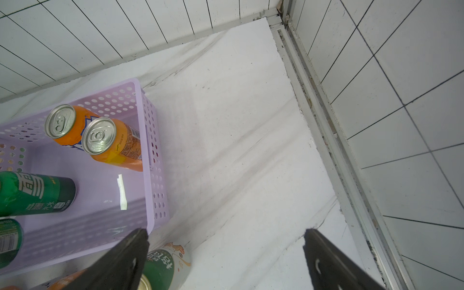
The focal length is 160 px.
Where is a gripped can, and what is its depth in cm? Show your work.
Pixel: (110, 139)
Opposite edges: (109, 163), (120, 121)
Apparent size = sqrt((120 - 109)^2 + (163 - 121)^2) = 43 px
True size: about 6.2 cm
Depth = focal length * true size / apparent size = 160 * 6.2 / 43 = 23.1 cm
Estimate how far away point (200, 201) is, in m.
0.30
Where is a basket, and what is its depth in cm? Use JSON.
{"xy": [63, 236], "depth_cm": 31.5}
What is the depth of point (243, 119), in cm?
33.7
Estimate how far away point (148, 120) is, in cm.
31.0
